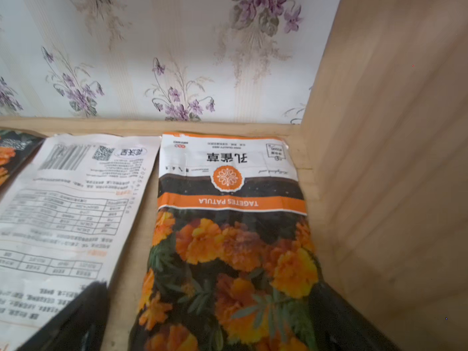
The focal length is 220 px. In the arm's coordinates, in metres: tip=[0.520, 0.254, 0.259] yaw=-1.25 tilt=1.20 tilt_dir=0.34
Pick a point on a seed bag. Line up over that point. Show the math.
Seed bag: at (231, 245)
Where the gripper would land: (208, 311)
Offset right in the picture ≈ 0.014 m
Offset up in the picture ≈ 0.033 m
Picture right, in the arm's axes = (cos(yaw), sin(yaw)) = (cos(-1.25), sin(-1.25)) = (0.315, -0.949)
Picture up, in the arm's axes = (-sin(yaw), cos(yaw)) = (0.949, 0.315)
Move = offset right * picture right + offset up * picture up = 0.014 * (0.315, -0.949) + 0.033 * (0.949, 0.315) = (0.036, -0.003) m
Target = tip + move = (0.520, 0.254) + (0.036, -0.003) = (0.556, 0.251) m
Length of the move = sqrt(0.036^2 + (-0.003)^2) = 0.036 m
Lined up to begin with (within 0.02 m)? 0.036 >= 0.02, so no
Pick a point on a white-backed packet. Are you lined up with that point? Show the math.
White-backed packet: at (56, 227)
Where the gripper would land: (208, 311)
Offset right in the picture ≈ -0.104 m
Offset up in the picture ≈ 0.048 m
Picture right, in the arm's axes = (cos(yaw), sin(yaw)) = (cos(-1.25), sin(-1.25)) = (0.315, -0.949)
Picture up, in the arm's axes = (-sin(yaw), cos(yaw)) = (0.949, 0.315)
Move = offset right * picture right + offset up * picture up = -0.104 * (0.315, -0.949) + 0.048 * (0.949, 0.315) = (0.013, 0.114) m
Target = tip + move = (0.520, 0.254) + (0.013, 0.114) = (0.533, 0.368) m
Length of the move = sqrt(0.013^2 + 0.114^2) = 0.115 m
Lined up (within 0.02 m)? 0.115 >= 0.02, so no
